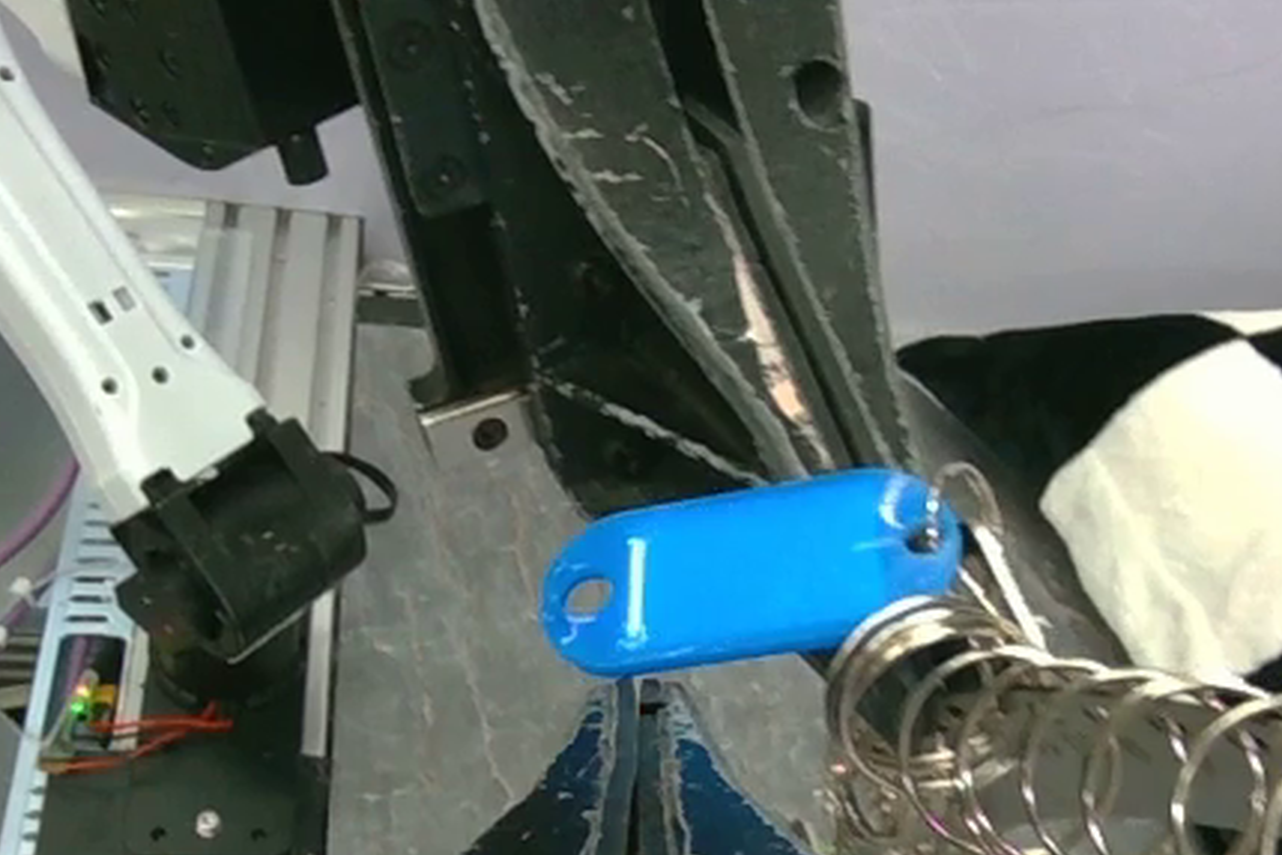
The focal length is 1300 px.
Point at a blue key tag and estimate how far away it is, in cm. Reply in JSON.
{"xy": [733, 575], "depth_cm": 13.8}
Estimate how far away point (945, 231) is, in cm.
82.9
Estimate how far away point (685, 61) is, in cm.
16.5
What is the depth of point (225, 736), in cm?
56.6
